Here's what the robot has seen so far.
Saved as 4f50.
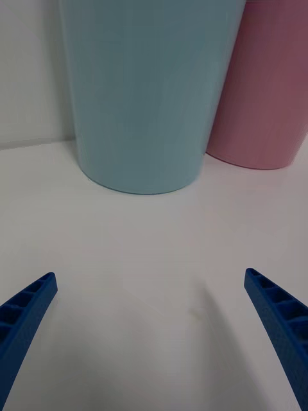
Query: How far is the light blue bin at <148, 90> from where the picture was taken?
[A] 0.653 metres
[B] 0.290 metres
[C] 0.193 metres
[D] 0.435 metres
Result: [C] 0.193 metres
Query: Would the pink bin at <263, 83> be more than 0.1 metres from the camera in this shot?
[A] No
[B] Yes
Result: [B] Yes
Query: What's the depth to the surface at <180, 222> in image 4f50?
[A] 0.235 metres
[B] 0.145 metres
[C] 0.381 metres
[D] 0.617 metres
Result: [A] 0.235 metres
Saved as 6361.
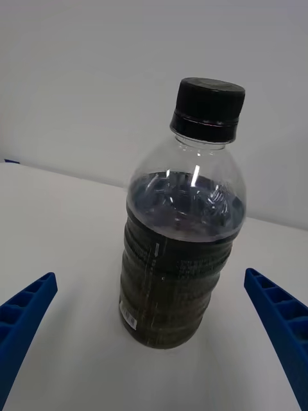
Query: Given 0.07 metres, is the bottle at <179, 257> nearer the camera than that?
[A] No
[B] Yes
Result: [A] No
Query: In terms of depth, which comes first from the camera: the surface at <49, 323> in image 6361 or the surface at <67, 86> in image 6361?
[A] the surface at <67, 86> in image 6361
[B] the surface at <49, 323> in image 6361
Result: [B] the surface at <49, 323> in image 6361
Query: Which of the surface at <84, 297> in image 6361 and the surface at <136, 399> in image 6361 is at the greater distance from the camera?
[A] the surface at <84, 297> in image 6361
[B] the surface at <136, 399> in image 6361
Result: [A] the surface at <84, 297> in image 6361
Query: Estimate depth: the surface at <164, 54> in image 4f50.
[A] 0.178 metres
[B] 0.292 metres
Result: [A] 0.178 metres
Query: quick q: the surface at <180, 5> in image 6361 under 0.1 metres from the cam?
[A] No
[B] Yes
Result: [A] No
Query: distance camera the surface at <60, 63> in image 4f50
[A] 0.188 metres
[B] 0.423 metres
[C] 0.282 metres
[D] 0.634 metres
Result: [C] 0.282 metres
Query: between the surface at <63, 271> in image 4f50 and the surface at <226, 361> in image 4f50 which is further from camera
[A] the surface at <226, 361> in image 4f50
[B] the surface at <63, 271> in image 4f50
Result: [B] the surface at <63, 271> in image 4f50
